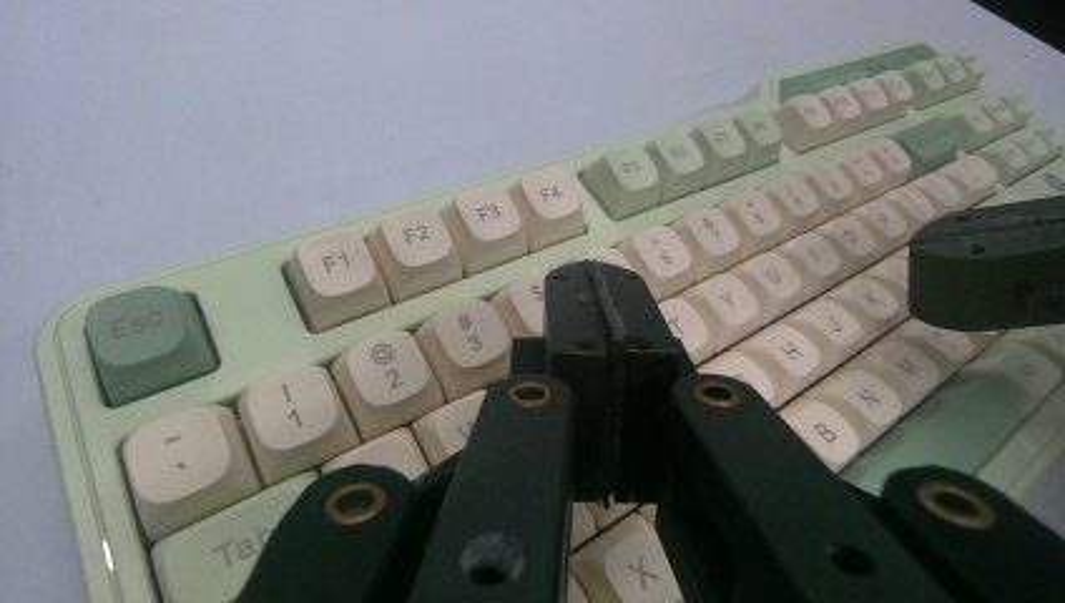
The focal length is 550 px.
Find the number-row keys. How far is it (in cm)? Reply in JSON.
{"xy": [463, 340], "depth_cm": 11.5}
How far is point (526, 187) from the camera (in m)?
0.139
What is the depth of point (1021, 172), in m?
0.214
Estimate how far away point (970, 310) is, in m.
0.119
